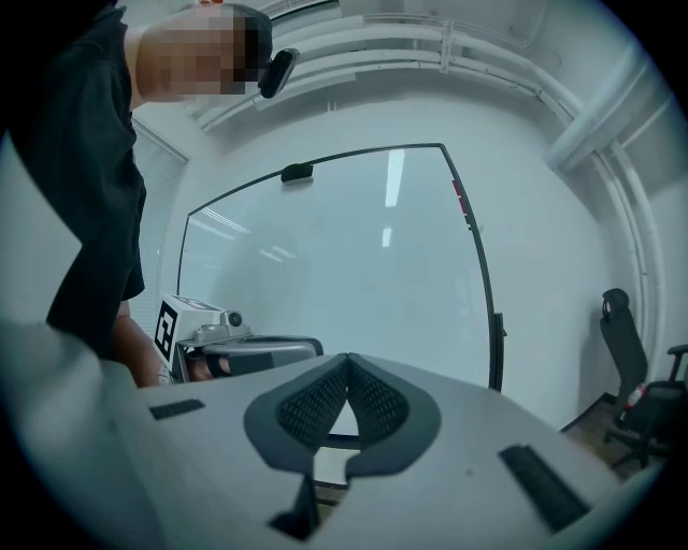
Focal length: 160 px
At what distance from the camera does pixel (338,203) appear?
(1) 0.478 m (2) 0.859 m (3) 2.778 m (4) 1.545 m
1

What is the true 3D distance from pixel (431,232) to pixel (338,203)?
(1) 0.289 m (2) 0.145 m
1

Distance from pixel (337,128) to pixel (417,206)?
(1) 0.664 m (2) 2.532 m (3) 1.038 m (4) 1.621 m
3

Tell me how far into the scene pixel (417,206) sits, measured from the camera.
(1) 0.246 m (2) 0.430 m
2

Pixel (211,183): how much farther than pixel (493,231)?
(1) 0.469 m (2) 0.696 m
2

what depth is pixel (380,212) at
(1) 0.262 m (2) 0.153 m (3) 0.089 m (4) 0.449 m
4

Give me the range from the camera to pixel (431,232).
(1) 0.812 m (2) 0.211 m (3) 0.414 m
3

